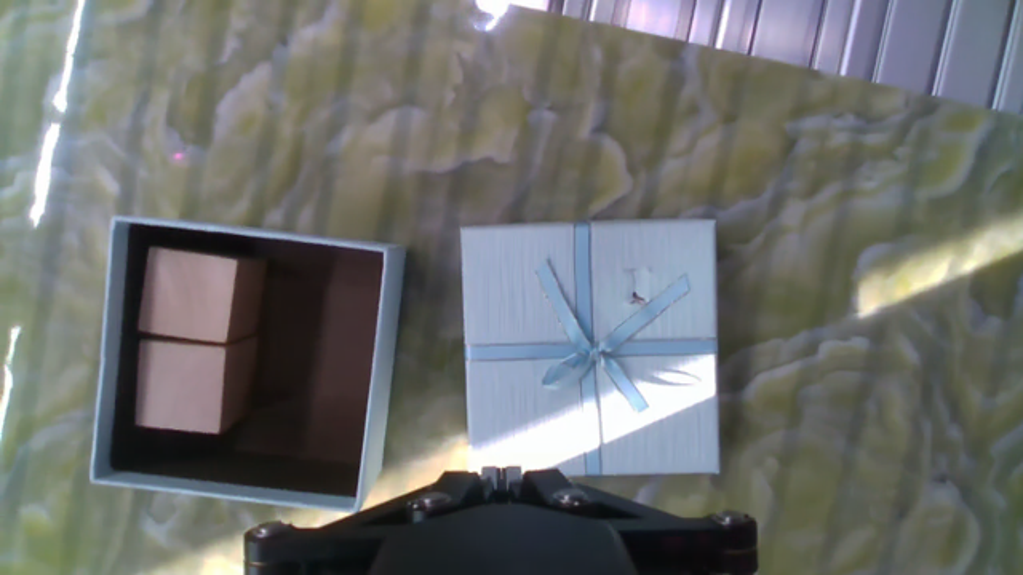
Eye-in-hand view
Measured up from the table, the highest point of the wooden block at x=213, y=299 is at 4.9 cm.
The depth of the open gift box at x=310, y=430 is 44.2 cm.
